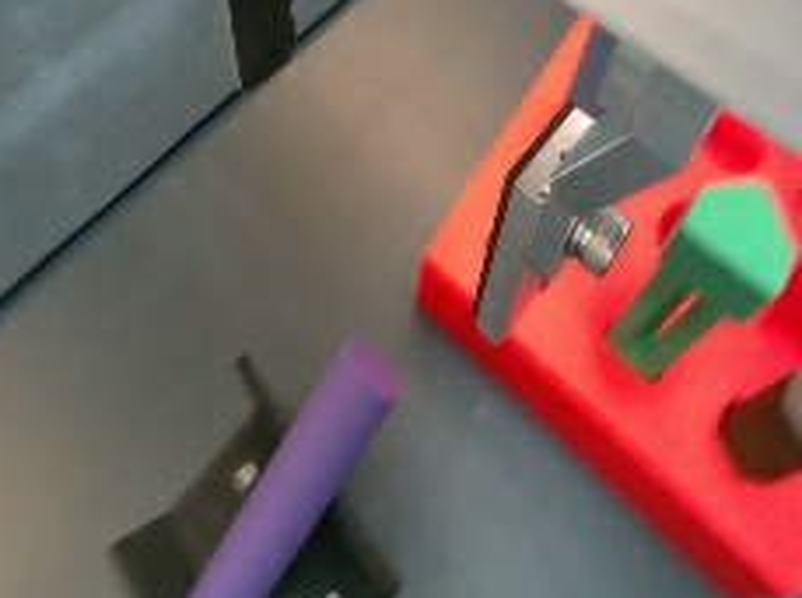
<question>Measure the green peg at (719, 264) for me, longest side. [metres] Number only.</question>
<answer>0.101</answer>
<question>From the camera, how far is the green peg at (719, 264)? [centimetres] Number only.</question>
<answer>22.4</answer>
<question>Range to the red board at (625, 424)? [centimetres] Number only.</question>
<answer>29.8</answer>
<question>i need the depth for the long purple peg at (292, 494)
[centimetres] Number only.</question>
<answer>25.5</answer>
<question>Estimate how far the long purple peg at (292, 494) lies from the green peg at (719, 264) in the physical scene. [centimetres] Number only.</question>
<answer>19.9</answer>
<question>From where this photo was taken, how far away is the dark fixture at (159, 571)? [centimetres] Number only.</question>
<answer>30.2</answer>
